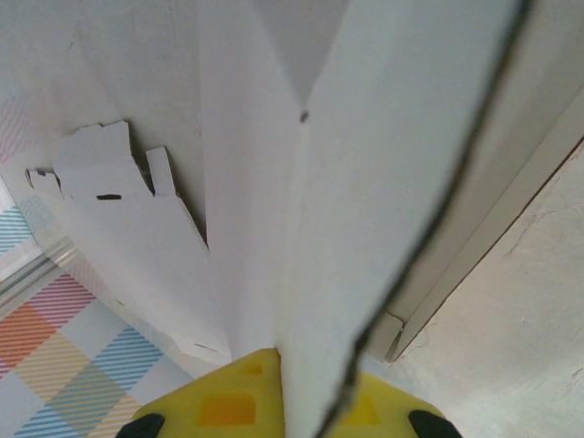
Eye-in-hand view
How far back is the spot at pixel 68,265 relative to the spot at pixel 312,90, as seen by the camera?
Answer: 47.9cm
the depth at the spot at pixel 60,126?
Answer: 34.4cm
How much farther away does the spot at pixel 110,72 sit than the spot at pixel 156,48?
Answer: 3.7cm
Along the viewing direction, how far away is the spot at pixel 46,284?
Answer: 72.3cm
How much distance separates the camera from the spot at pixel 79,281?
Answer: 67.0cm
